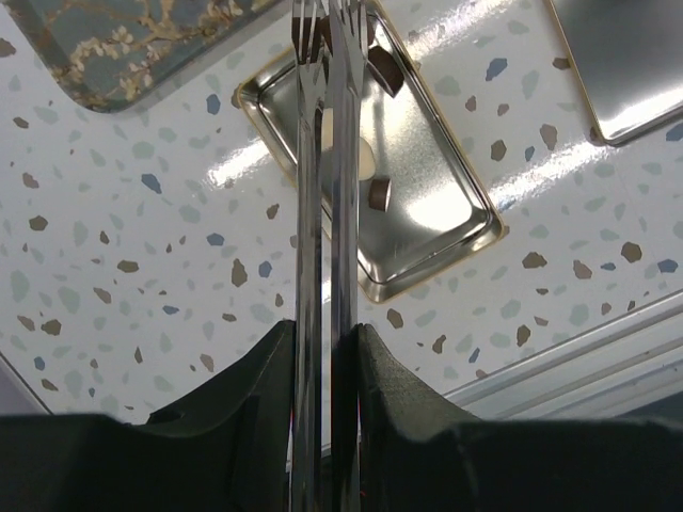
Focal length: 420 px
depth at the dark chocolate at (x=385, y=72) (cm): 30
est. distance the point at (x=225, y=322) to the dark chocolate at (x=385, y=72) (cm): 26
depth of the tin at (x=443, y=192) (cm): 34
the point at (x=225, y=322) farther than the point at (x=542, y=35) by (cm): 9
